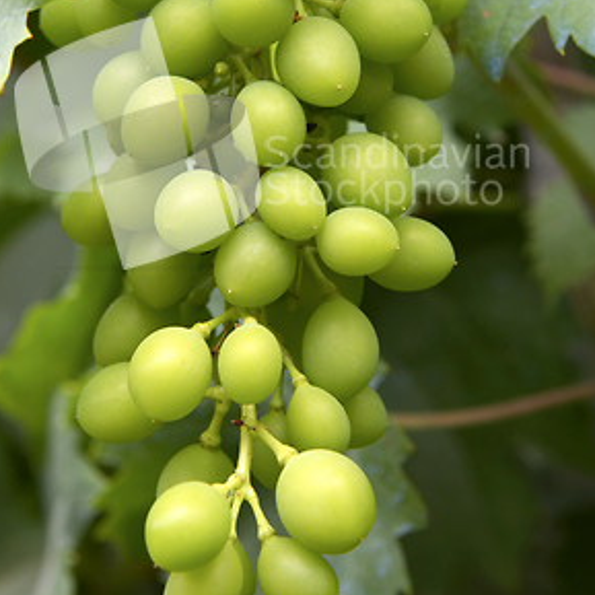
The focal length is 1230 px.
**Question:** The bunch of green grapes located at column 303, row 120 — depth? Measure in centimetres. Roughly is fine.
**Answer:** ~22 centimetres

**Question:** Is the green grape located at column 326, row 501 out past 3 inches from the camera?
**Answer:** yes

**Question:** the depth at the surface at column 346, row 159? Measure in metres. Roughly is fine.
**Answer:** ~0.22 metres

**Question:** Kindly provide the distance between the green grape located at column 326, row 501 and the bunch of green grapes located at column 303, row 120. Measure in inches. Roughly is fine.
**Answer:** ~3 inches

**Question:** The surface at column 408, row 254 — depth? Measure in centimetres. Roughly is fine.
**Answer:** ~22 centimetres

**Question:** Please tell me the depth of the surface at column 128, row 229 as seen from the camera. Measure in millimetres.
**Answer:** ~233 millimetres

